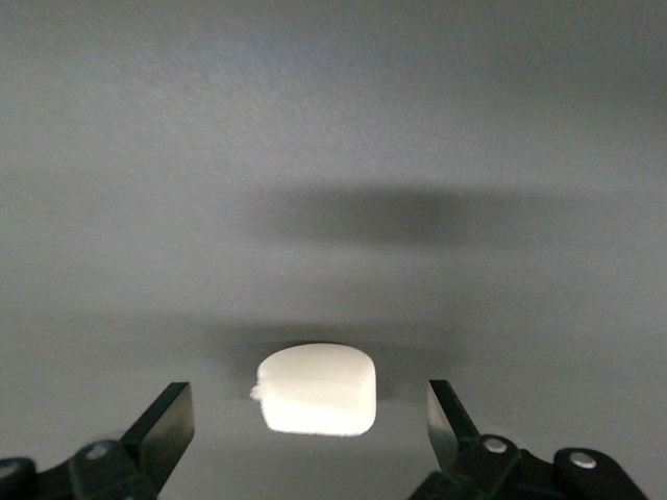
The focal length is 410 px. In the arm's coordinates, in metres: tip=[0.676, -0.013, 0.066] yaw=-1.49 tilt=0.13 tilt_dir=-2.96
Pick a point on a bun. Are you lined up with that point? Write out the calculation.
Bun: pixel (318, 388)
Where the gripper would land: (317, 332)
Offset right in the image ~ 0.002 m
Offset up in the image ~ -0.014 m
Image right, in the arm's axes = (cos(yaw), sin(yaw)) = (cos(-1.49), sin(-1.49)) = (0.081, -0.997)
Image up, in the arm's axes = (-sin(yaw), cos(yaw)) = (0.997, 0.081)
Move = offset right * image right + offset up * image up = 0.002 * (0.081, -0.997) + (-0.014) * (0.997, 0.081) = (-0.014, -0.003) m
New position = tip + move = (0.676, -0.013) + (-0.014, -0.003) = (0.662, -0.016) m
Length of the move = sqrt((-0.014)**2 + (-0.003)**2) = 0.014 m
Lined up (within 0.02 m)? 0.014 < 0.02, so yes
